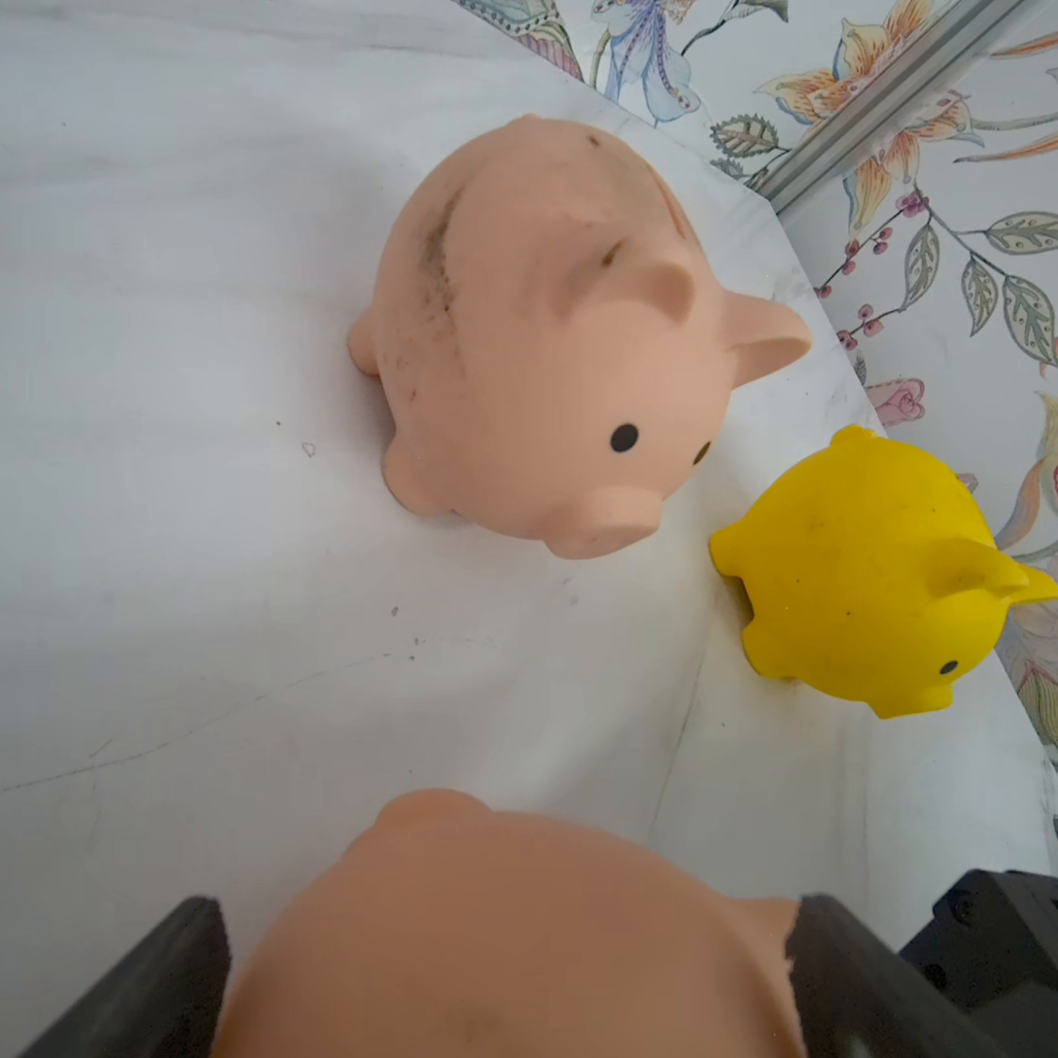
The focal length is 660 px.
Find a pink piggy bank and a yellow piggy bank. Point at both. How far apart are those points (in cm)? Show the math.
Pink piggy bank: pixel (554, 337), depth: about 15.2 cm
Yellow piggy bank: pixel (879, 577), depth: about 25.9 cm
Offset across the image: about 14.6 cm
Depth offset = 25.9 - 15.2 = 10.7 cm
Total distance = sqrt(offset across the image^2 + depth offset^2) = sqrt(14.6^2 + 10.7^2) = 18.1 cm
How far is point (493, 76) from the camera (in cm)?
36.8
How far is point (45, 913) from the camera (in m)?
0.12
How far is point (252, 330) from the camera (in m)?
0.20
